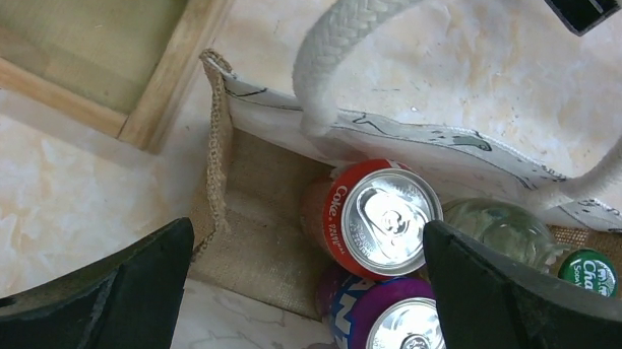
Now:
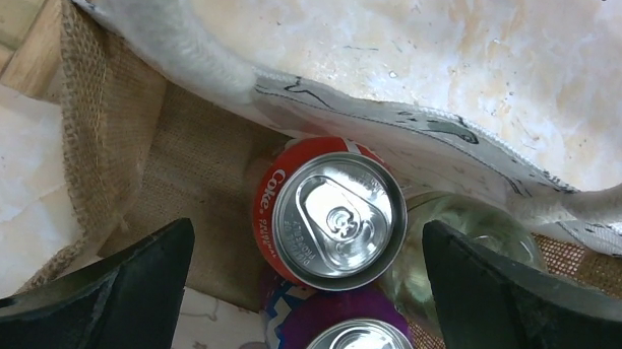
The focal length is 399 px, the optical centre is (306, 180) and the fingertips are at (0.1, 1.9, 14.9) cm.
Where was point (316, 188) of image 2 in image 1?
[371, 197]
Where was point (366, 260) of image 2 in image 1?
[414, 250]
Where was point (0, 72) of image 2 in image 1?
[119, 131]
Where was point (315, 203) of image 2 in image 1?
[372, 208]
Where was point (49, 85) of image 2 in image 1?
[151, 139]
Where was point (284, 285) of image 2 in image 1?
[345, 285]
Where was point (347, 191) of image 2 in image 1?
[395, 198]
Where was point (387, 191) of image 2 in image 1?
[425, 196]
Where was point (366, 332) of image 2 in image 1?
[419, 309]
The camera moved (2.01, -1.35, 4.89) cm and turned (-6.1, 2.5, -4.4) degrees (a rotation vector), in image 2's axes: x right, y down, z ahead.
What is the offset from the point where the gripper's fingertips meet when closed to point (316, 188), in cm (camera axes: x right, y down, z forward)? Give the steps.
Same point in image 1: (371, 197)
Lens distortion: small
Corrected for the turn = (371, 197) rotated by (6.1, -2.5, 4.4) degrees = (353, 159)
Parallax in x = 353 − 316 = 37 px
Pixels from centre = 353 − 306 = 47 px
Depth = (focal length × move right − pixels from centre × move ahead) / parallax = (399 × 2.01 − 47 × 4.89) / 37 = (801.99 − 229.83) / 37 = 572.16 / 37 = 15.5 cm
Right of the camera = (x − centre x) × depth / focal length = (316 − 306) × 15.5 / 399 = 0.4 cm
Down from the camera = (y − centre y) × depth / focal length = (188 − 180) × 15.5 / 399 = 0.3 cm
From the fingertips = (right, down, depth) − fingertips = (0.4, 0.3, 15.5) − (0.1, 1.9, 14.9) = (0.3, -1.6, 0.6) cm
Would the fingertips close on that exact spot? no
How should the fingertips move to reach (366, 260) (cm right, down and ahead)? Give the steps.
Same point in image 1: (414, 250)
Lens distortion: small
Corrected for the turn = (414, 250) rotated by (6.1, -2.5, 4.4) degrees = (390, 214)
Parallax in y = 214 − 260 = -46 px
Pixels from centre = 214 − 180 = 34 px
Depth = (focal length × move down − pixels from centre × move ahead) / parallax = (399 × (-1.35) − 34 × 4.89) / (-46) = (-538.65 − 166.26) / (-46) = -704.91 / (-46) = 15.3 cm
Right of the camera = (x − centre x) × depth / focal length = (366 − 306) × 15.3 / 399 = 2.3 cm
Down from the camera = (y − centre y) × depth / focal length = (260 − 180) × 15.3 / 399 = 3.1 cm
From the fingertips = (right, down, depth) − fingertips = (2.3, 3.1, 15.3) − (0.1, 1.9, 14.9) = (2.2, 1.2, 0.4) cm
Would the fingertips close on that exact spot? maybe
